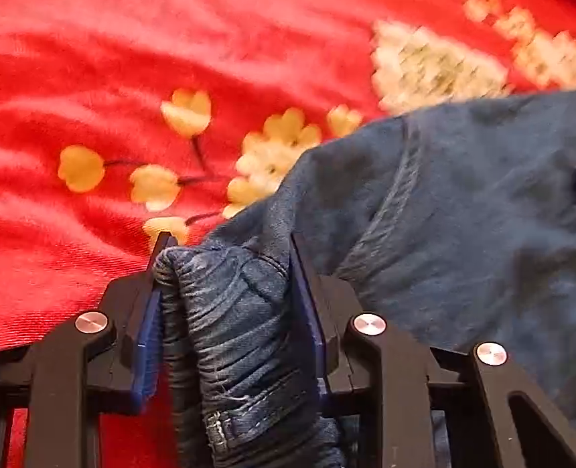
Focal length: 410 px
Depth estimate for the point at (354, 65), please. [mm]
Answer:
Its depth is about 187 millimeters.
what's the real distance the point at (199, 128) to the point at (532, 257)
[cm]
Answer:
15.2 centimeters or so.
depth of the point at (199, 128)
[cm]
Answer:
Around 14.7 centimeters.
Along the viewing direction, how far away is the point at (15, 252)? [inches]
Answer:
Around 4.3 inches.
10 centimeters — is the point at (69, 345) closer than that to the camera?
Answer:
yes
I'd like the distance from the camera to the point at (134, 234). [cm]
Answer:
12.9 centimeters or so.
